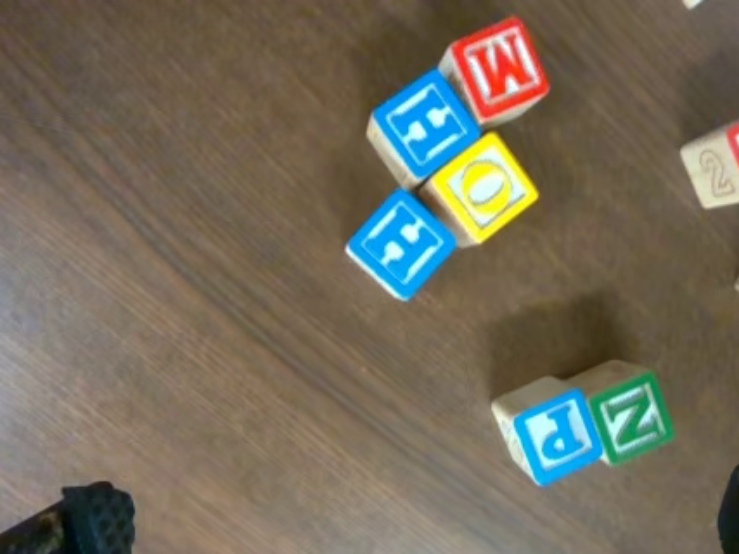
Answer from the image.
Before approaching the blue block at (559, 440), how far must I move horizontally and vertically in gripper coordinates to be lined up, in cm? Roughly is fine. The gripper should go 6 cm to the right and 7 cm down.
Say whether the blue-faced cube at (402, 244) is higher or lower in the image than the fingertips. In the image, the blue-faced cube at (402, 244) appears higher than the fingertips.
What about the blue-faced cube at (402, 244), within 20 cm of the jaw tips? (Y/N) Y
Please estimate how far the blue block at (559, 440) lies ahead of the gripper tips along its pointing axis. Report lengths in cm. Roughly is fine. Roughly 10 cm ahead of the tips.
